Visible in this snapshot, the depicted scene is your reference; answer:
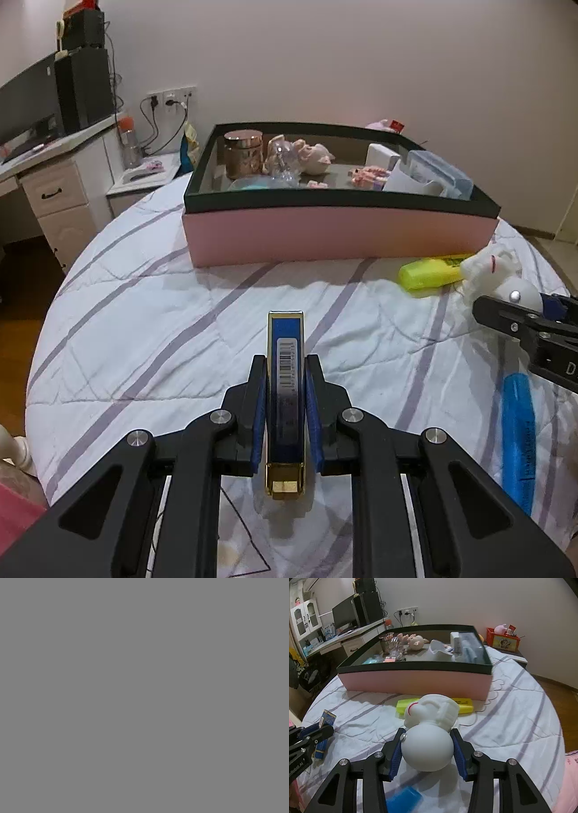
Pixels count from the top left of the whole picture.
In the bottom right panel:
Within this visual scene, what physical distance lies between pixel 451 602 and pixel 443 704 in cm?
129.2

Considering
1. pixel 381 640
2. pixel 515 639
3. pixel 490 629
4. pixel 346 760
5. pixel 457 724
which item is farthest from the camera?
pixel 490 629

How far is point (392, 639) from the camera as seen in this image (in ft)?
0.89

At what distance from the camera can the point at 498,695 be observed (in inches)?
6.90

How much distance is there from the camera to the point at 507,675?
0.690 feet

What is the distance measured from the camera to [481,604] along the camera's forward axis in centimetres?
90.5

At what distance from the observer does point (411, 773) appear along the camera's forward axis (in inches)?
4.19

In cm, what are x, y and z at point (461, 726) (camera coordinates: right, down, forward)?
(3.5, 3.8, 14.4)

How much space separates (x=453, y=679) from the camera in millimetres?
158

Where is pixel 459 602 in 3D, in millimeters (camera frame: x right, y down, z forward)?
(279, -943, 944)

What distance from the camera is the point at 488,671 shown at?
0.14m

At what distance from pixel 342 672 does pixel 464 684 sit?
0.22 meters

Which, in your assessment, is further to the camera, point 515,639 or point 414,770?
point 515,639

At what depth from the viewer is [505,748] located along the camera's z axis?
0.12 meters

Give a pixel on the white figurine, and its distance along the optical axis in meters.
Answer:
[429, 733], 0.093 meters

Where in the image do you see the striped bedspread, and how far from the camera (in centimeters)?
(508, 723), 13.7 centimeters

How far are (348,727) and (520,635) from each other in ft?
5.24

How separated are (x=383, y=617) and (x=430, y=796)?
1543 millimetres

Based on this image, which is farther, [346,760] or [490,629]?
[490,629]
